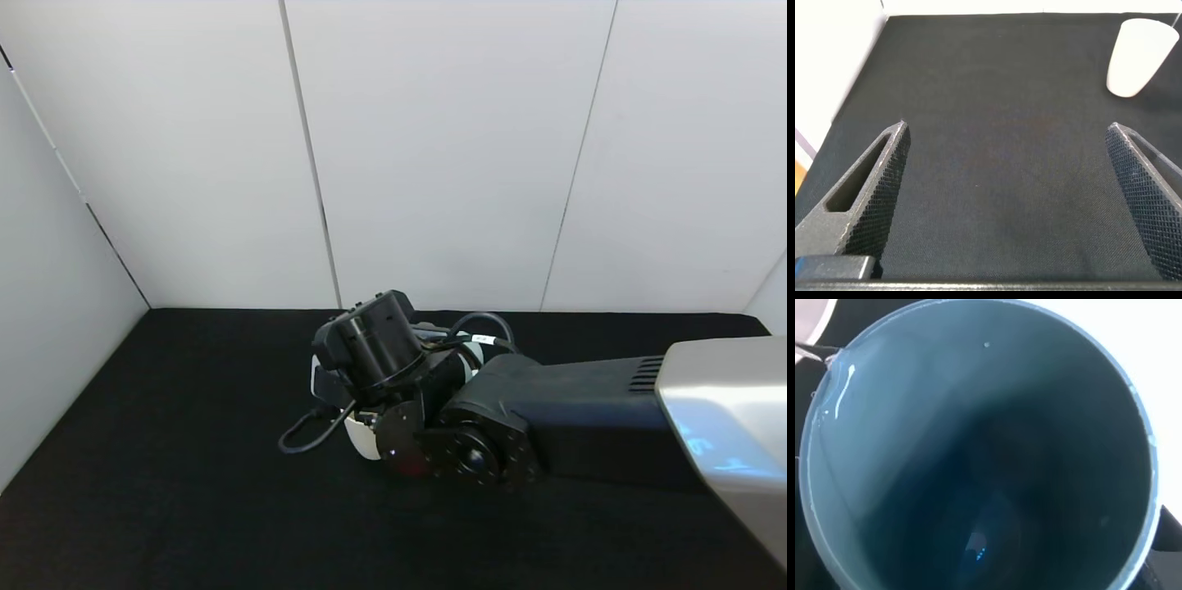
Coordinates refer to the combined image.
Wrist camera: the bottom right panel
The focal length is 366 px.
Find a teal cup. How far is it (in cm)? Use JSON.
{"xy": [979, 470], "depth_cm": 13.3}
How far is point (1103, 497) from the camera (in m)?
0.089
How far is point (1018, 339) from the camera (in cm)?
9.0
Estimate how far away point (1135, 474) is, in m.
0.075
